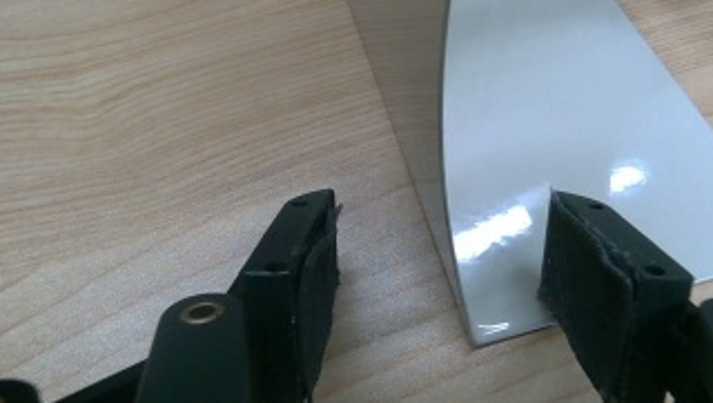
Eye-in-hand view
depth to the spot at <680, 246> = 4.3 inches.
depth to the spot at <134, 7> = 6.4 inches.
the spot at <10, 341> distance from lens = 4.2 inches.
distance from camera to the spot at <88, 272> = 4.5 inches.
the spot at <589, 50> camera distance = 5.7 inches.
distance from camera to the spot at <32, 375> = 4.1 inches.
